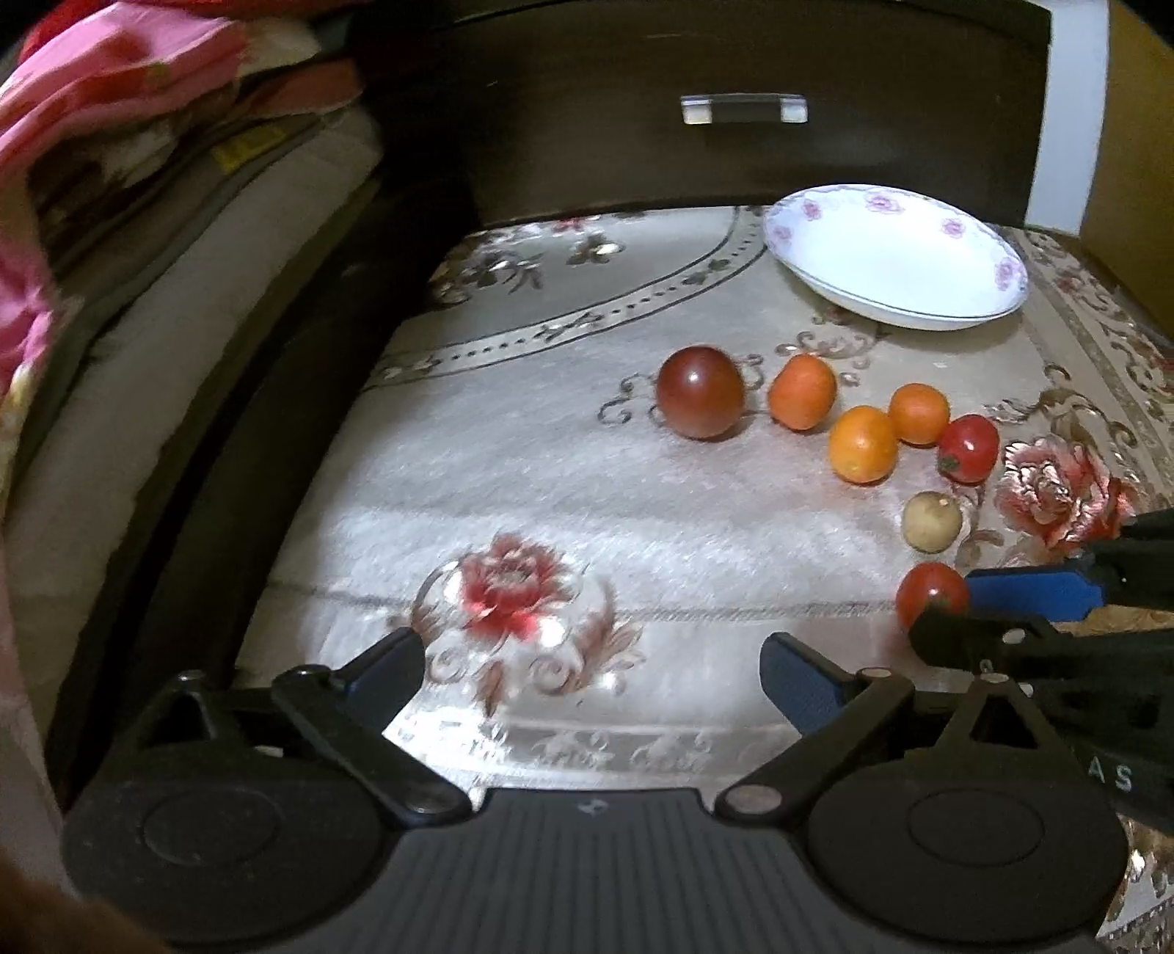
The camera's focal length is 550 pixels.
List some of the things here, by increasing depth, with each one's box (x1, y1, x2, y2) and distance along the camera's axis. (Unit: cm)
- pale beige round fruit: [902, 491, 963, 554]; 17.9 cm
- dark red tomato: [938, 414, 1001, 485]; 19.2 cm
- orange cherry tomato: [828, 405, 898, 484]; 20.3 cm
- orange cherry tomato: [889, 383, 950, 447]; 21.1 cm
- orange cherry tomato: [768, 354, 837, 432]; 22.1 cm
- dark red tomato: [655, 346, 745, 440]; 22.5 cm
- white floral plate: [764, 184, 1028, 330]; 30.2 cm

